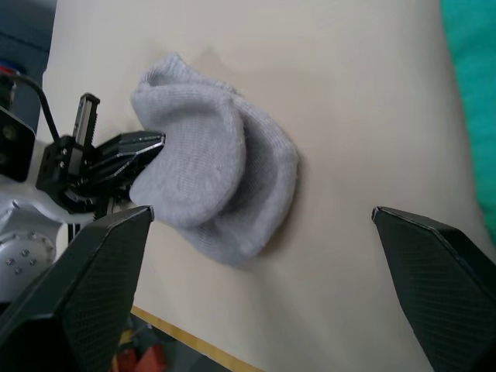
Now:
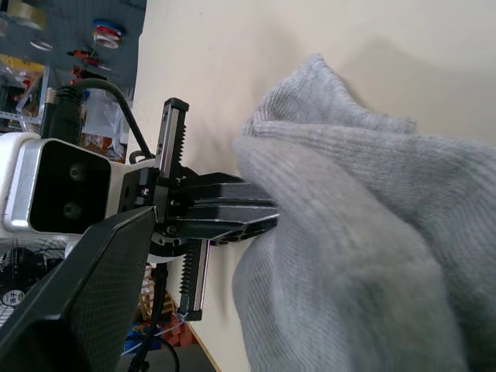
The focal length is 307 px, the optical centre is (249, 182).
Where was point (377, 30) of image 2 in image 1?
[207, 40]
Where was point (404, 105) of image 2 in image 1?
[220, 76]
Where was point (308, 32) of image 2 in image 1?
[174, 47]
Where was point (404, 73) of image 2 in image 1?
[219, 60]
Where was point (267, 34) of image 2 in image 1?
[151, 53]
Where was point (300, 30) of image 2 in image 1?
[170, 47]
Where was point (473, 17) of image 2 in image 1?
[242, 28]
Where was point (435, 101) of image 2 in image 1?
[231, 71]
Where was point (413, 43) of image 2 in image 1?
[222, 43]
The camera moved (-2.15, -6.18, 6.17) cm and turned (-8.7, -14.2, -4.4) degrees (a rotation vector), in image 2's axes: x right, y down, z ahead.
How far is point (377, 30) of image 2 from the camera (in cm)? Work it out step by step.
In image 1: (207, 40)
Lens distortion: small
With the camera's turn undone = (207, 40) rotated by (8.7, 14.2, 4.4) degrees = (297, -22)
Parallax in x = 297 - 377 = -80 px
Pixels from centre = 297 - 249 = 48 px
Depth = (focal length * move right - pixels from centre * move ahead) / parallax = (307 * (-2.15) - 48 * 6.17) / (-80) = (-660.05 - 296.16) / (-80) = -956.21 / (-80) = 12.0 cm
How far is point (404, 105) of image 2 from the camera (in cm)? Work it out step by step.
In image 1: (220, 76)
Lens distortion: small
With the camera's turn undone = (220, 76) rotated by (8.7, 14.2, 4.4) degrees = (308, 20)
Parallax in x = 308 - 404 = -96 px
Pixels from centre = 308 - 249 = 59 px
Depth = (focal length * move right - pixels from centre * move ahead) / parallax = (307 * (-2.15) - 59 * 6.17) / (-96) = (-660.05 - 364.03) / (-96) = -1024.08 / (-96) = 10.7 cm
